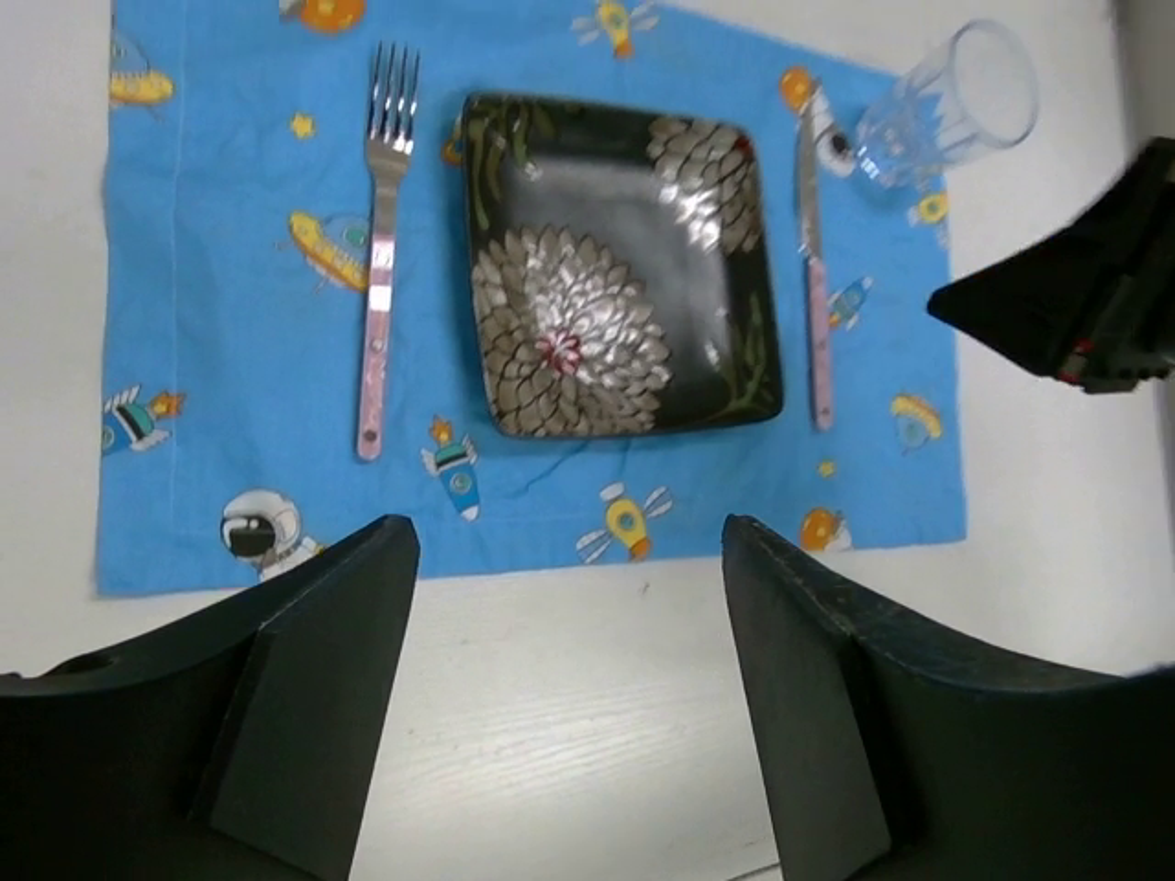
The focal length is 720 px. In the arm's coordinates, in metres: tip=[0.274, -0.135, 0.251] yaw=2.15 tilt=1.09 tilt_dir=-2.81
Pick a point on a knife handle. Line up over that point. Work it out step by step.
Knife handle: pixel (817, 279)
Spot straight below the gripper: (388, 545)
Error right in the image ≈ 0.282 m
Error up in the image ≈ 0.181 m
Image right, in the arm's axes = (cos(yaw), sin(yaw)) = (cos(2.15), sin(2.15)) = (-0.547, 0.837)
Image up, in the arm's axes = (-sin(yaw), cos(yaw)) = (-0.837, -0.547)
Move = error right × image right + error up × image up = 0.282 × (-0.547, 0.837) + 0.181 × (-0.837, -0.547) = (-0.306, 0.137) m
Target = tip + move = (0.274, -0.135) + (-0.306, 0.137) = (-0.032, 0.002) m
Length of the move = √((-0.306)² + 0.137²) = 0.335 m
Lined up to begin with (within 0.02 m)? 0.335 ≥ 0.02, so no
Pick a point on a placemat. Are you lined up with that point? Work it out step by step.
Placemat: pixel (239, 184)
Spot straight below the gripper: (388, 545)
Error right in the image ≈ -0.079 m
Error up in the image ≈ 0.173 m
Image right, in the arm's axes = (cos(yaw), sin(yaw)) = (cos(2.15), sin(2.15)) = (-0.547, 0.837)
Image up, in the arm's axes = (-sin(yaw), cos(yaw)) = (-0.837, -0.547)
Move = error right × image right + error up × image up = -0.079 × (-0.547, 0.837) + 0.173 × (-0.837, -0.547) = (-0.102, -0.161) m
Target = tip + move = (0.274, -0.135) + (-0.102, -0.161) = (0.172, -0.296) m
Length of the move = √((-0.102)² + (-0.161)²) = 0.191 m
Lined up (within 0.02 m)? 0.191 ≥ 0.02, so no
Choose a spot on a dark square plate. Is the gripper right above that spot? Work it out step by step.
Dark square plate: pixel (626, 303)
Spot straight below the gripper: (388, 545)
Error right in the image ≈ 0.130 m
Error up in the image ≈ 0.141 m
Image right, in the arm's axes = (cos(yaw), sin(yaw)) = (cos(2.15), sin(2.15)) = (-0.547, 0.837)
Image up, in the arm's axes = (-sin(yaw), cos(yaw)) = (-0.837, -0.547)
Move = error right × image right + error up × image up = 0.130 × (-0.547, 0.837) + 0.141 × (-0.837, -0.547) = (-0.189, 0.032) m
Target = tip + move = (0.274, -0.135) + (-0.189, 0.032) = (0.085, -0.103) m
Length of the move = √((-0.189)² + 0.032²) = 0.192 m
Lined up (within 0.02 m)? 0.192 ≥ 0.02, so no
